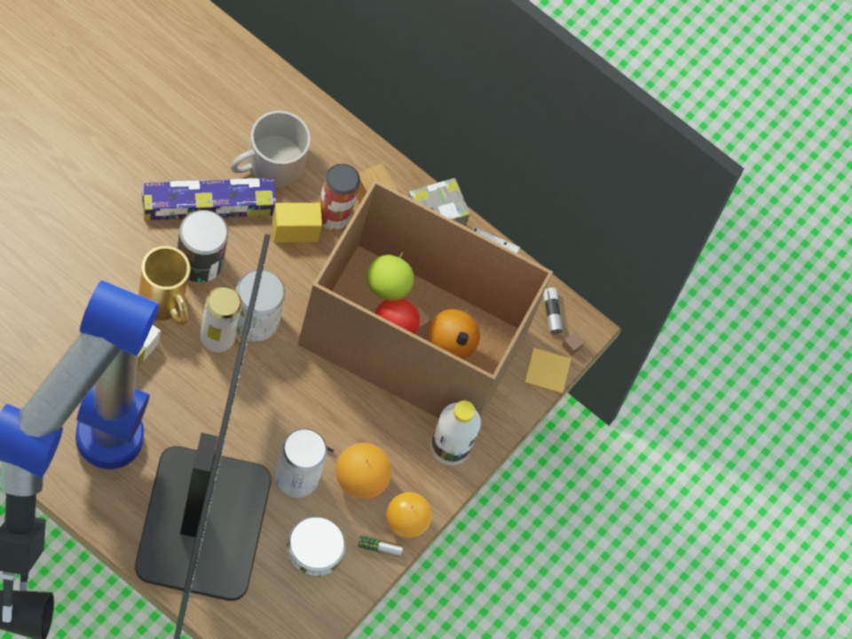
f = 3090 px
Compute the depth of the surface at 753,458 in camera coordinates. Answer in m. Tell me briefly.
Roughly 5.57 metres from the viewpoint.

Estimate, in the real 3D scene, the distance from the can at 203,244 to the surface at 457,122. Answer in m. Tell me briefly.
Straight line: 0.64 metres.

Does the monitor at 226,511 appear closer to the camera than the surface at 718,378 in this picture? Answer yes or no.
Yes.

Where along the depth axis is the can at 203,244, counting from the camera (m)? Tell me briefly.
4.66 metres.

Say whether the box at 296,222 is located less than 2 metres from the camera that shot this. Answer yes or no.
No.

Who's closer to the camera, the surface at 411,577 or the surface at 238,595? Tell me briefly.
Looks like the surface at 238,595.

